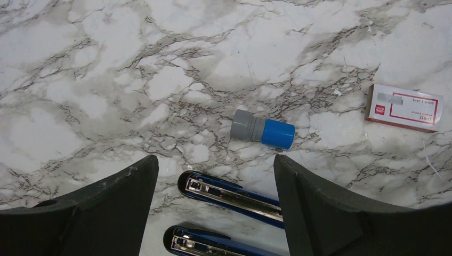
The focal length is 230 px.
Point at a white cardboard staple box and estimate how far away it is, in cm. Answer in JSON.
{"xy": [401, 108], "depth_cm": 24.0}
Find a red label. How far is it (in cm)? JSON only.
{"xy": [379, 108], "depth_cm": 24.2}
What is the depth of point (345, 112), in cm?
25.6
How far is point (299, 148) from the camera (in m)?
0.256
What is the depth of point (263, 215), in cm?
22.5
